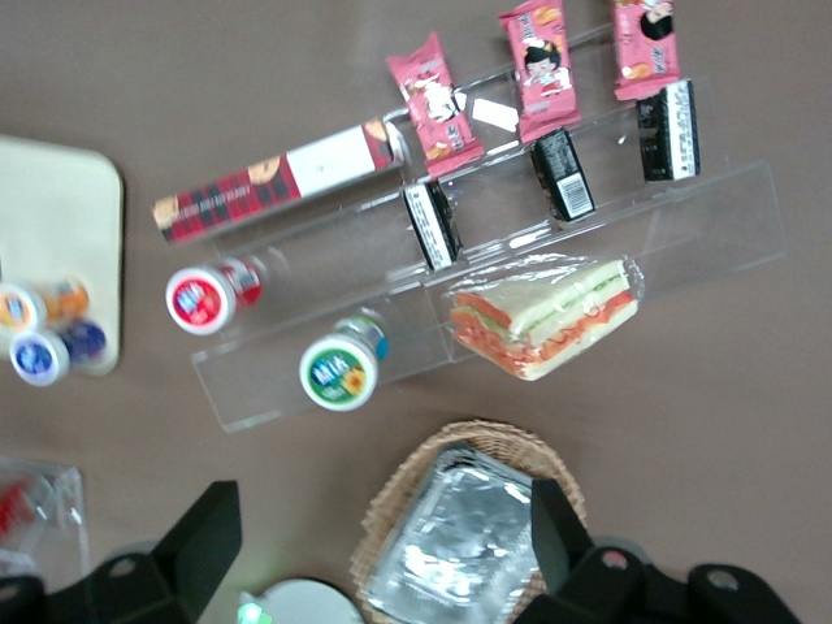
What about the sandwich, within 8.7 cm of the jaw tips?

No.

